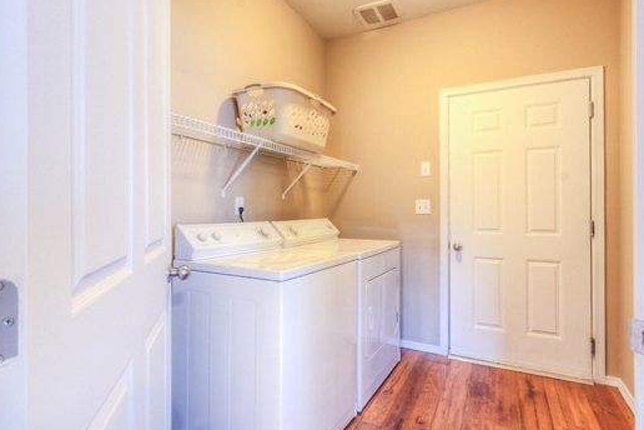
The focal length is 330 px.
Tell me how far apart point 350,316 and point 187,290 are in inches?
31.3

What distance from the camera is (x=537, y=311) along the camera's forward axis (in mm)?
2198

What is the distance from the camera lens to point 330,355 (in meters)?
1.53

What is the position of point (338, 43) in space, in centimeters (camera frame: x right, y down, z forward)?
(16, -155, 289)

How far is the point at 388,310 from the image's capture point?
220cm

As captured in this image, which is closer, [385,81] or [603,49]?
[603,49]

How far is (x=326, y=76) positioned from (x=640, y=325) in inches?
113

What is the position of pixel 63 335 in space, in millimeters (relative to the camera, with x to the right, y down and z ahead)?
(-311, 145, 416)

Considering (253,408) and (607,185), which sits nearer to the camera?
(253,408)

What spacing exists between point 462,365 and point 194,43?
2673 millimetres

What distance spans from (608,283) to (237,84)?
104 inches

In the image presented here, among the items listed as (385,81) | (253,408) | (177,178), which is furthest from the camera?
(385,81)

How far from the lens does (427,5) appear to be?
7.71 ft

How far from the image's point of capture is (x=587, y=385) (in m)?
2.02

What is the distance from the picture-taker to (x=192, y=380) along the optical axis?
1426 millimetres

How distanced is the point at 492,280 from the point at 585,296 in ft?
1.81

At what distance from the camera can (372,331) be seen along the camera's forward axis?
6.42ft

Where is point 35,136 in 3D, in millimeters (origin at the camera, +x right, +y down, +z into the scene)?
(-305, -84, 363)

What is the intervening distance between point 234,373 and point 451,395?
1.39m

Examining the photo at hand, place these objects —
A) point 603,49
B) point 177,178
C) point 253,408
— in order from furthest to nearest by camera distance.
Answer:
point 603,49 → point 177,178 → point 253,408

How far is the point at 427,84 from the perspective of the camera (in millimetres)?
2501

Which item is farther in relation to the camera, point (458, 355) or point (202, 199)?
point (458, 355)

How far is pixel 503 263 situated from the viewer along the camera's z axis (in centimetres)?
228
